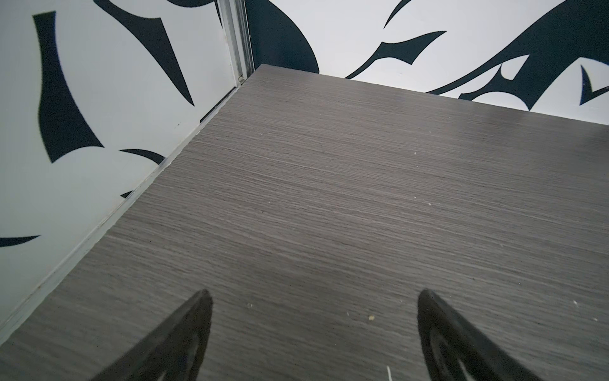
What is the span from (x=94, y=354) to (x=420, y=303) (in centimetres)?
19.9

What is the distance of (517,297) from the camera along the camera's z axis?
168mm

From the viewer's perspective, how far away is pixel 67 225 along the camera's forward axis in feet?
0.710

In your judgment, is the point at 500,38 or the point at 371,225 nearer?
the point at 371,225

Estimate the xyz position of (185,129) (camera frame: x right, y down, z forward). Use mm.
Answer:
(-207, -81, 348)

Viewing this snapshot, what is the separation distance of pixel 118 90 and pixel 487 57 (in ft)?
1.720

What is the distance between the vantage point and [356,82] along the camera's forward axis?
0.384 m

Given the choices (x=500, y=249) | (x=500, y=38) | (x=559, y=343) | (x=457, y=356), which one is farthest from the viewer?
(x=500, y=38)

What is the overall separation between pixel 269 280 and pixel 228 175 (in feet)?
0.401

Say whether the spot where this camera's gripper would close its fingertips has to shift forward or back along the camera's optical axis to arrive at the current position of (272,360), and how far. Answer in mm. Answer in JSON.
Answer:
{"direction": "forward", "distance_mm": 43}

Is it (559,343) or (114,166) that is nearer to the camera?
(559,343)

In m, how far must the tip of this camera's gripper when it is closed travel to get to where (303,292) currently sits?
0.076

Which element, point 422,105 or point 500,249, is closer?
point 500,249

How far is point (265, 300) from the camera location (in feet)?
0.524

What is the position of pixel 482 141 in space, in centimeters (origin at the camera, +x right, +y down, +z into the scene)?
(23.6, -5.2, 29.4)

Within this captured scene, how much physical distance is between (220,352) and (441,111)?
1.281 feet

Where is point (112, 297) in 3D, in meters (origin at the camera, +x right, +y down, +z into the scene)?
(-0.148, 0.080, 0.158)

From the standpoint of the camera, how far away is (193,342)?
83mm

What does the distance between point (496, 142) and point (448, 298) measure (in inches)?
9.39

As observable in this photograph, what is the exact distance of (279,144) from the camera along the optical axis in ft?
0.902

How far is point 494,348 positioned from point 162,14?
1.325 ft

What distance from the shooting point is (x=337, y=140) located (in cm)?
28.6

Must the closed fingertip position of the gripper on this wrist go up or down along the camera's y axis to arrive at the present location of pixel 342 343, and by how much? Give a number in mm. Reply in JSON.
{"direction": "down", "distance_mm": 52}

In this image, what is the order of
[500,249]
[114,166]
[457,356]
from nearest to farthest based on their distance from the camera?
[457,356] < [500,249] < [114,166]

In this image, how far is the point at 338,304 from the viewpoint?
0.160m

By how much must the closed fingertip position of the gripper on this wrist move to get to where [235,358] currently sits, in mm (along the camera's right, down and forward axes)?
(-49, 56, 43)

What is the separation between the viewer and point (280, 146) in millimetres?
273
